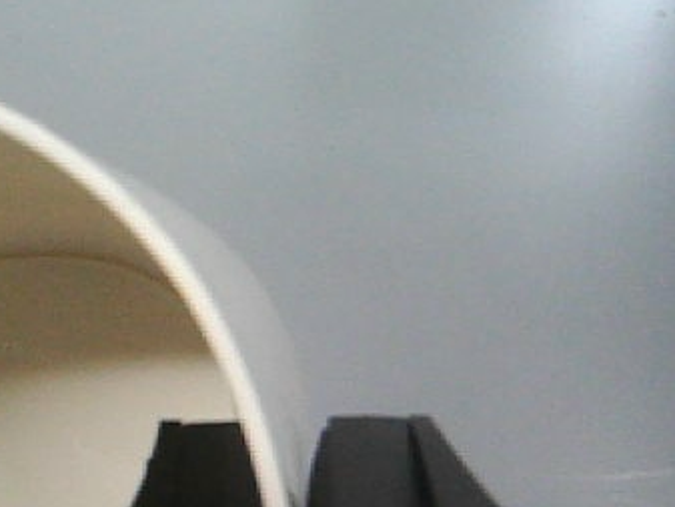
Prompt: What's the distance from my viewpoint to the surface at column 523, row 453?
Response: 3.9 ft.

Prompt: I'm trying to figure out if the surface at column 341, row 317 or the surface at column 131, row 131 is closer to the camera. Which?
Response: The surface at column 341, row 317.

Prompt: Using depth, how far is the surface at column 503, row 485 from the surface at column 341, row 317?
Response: 1.0 ft.

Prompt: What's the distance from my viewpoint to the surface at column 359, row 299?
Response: 4.4 ft.

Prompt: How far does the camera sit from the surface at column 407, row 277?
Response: 4.5 ft.

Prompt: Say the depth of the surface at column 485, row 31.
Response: 5.7 ft.

